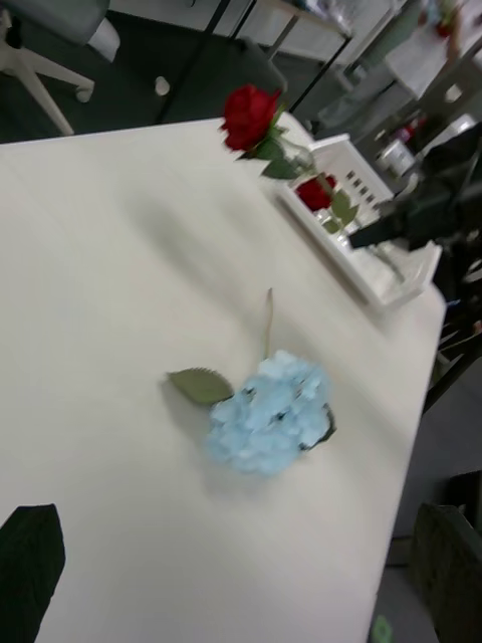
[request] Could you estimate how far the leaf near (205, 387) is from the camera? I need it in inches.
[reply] 18.6in
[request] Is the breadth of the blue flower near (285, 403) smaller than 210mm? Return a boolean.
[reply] true
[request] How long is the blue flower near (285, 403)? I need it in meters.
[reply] 0.152m
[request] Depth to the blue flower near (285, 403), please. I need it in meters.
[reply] 0.412m
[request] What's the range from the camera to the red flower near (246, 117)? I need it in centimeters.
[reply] 48.5cm
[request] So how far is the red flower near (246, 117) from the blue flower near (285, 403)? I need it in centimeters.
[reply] 34.9cm
